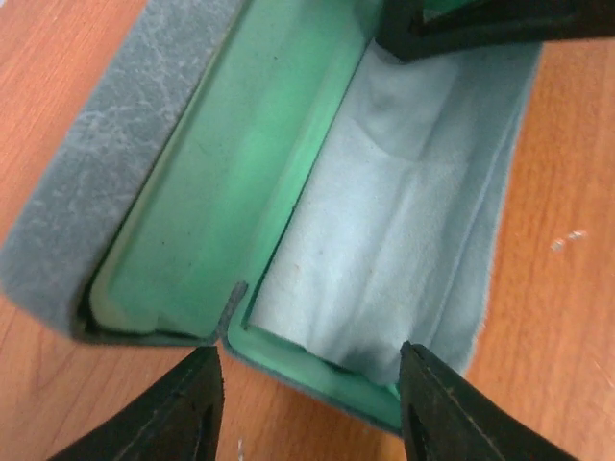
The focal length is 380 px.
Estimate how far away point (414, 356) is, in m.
0.09
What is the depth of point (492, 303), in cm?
10.9
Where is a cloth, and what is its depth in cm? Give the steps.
Pixel: (381, 263)
Edge pixels: (317, 161), (495, 229)
Size in the image = √((495 − 317)² + (229 − 161)²) = 191 px
Real size ≈ 6.0 cm
Depth = focal length × real size ÷ size in the image = 380 × 6.0 ÷ 191 = 11.9 cm
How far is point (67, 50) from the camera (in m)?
0.21
